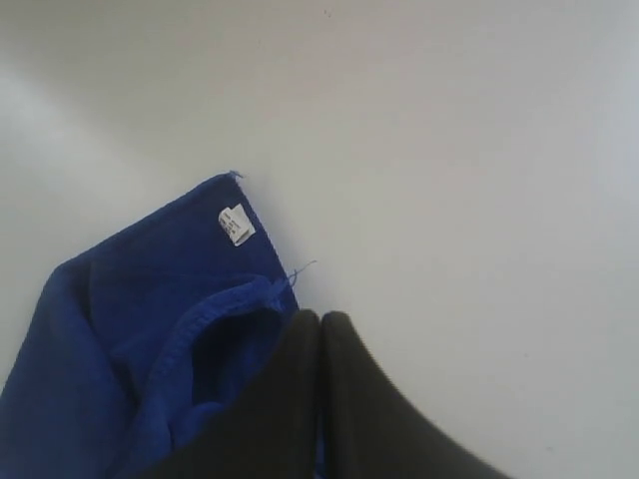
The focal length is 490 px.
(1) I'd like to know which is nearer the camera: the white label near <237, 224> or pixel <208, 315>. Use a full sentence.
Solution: Comparing the white label near <237, 224> with pixel <208, 315>, the nearer to the camera is pixel <208, 315>.
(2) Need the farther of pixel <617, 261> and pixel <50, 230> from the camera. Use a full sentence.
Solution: Between pixel <617, 261> and pixel <50, 230>, the greater distance from the camera belongs to pixel <50, 230>.
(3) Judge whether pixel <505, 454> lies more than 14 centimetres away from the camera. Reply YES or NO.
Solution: YES.
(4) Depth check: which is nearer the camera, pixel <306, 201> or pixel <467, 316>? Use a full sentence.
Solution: Out of pixel <306, 201> and pixel <467, 316>, closest to the camera is pixel <467, 316>.
